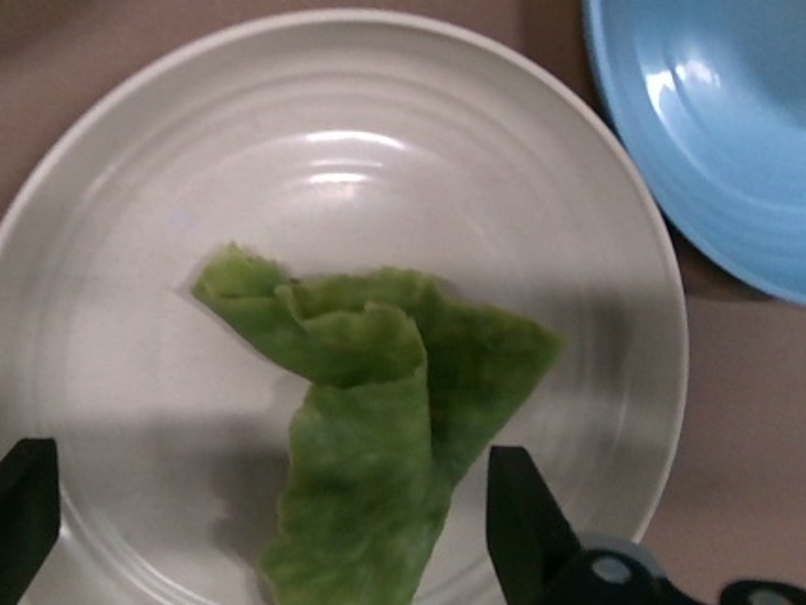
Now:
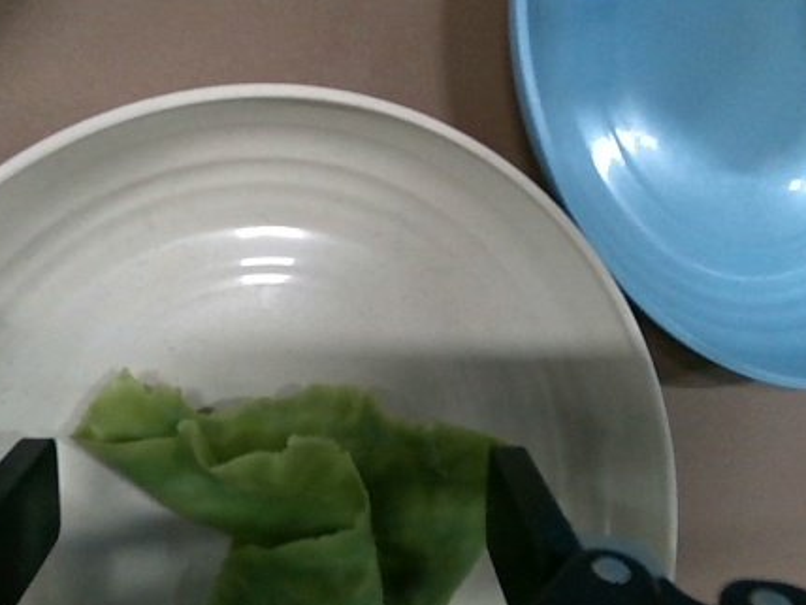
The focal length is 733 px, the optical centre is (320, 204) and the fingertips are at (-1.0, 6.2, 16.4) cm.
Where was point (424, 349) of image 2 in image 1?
[480, 246]
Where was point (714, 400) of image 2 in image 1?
[736, 314]
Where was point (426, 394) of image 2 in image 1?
[479, 283]
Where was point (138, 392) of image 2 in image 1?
[242, 261]
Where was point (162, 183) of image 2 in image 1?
[269, 90]
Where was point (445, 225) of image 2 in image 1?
[508, 141]
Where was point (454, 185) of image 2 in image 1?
[520, 106]
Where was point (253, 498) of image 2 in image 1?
[332, 351]
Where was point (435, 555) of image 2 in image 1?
[476, 410]
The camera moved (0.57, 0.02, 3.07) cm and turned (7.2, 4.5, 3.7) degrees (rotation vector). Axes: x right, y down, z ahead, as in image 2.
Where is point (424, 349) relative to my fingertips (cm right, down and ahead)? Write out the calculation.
Same point in image 1: (480, 246)
Lens distortion: small
With the camera's turn undone = (480, 246) rotated by (-7.2, -4.5, -3.7) degrees = (428, 330)
Parallax in y = 330 - 349 = -19 px
Pixels from centre = 330 - 204 = 126 px
Depth = (focal length · move down - pixels from centre · move ahead) / parallax = (733 · 0.02 - 126 · 3.07) / (-19) = (14.66 - 386.82) / (-19) = -372.16 / (-19) = 19.6 cm
Right of the camera = (x - centre x) · depth / focal length = (424 - 320) · 19.6 / 733 = 2.8 cm
Down from the camera = (y - centre y) · depth / focal length = (349 - 204) · 19.6 / 733 = 3.9 cm
From the fingertips = (right, down, depth) - fingertips = (2.8, 3.9, 19.6) - (-1.0, 6.2, 16.4) = (3.8, -2.3, 3.2) cm
Between the fingers? no
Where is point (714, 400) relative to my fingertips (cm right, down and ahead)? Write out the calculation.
Same point in image 1: (736, 314)
Lens distortion: small
With the camera's turn undone = (736, 314) rotated by (-7.2, -4.5, -3.7) degrees = (681, 379)
Parallax in x = 681 - 714 = -33 px
Pixels from centre = 681 - 320 = 361 px
Depth = (focal length · move right - pixels from centre · move ahead) / parallax = (733 · 0.57 - 361 · 3.07) / (-33) = (417.81 - 1108.27) / (-33) = -690.46 / (-33) = 20.9 cm
Right of the camera = (x - centre x) · depth / focal length = (714 - 320) · 20.9 / 733 = 11.2 cm
Down from the camera = (y - centre y) · depth / focal length = (400 - 204) · 20.9 / 733 = 5.6 cm
From the fingertips = (right, down, depth) - fingertips = (11.2, 5.6, 20.9) - (-1.0, 6.2, 16.4) = (12.2, -0.6, 4.5) cm
Between the fingers? no
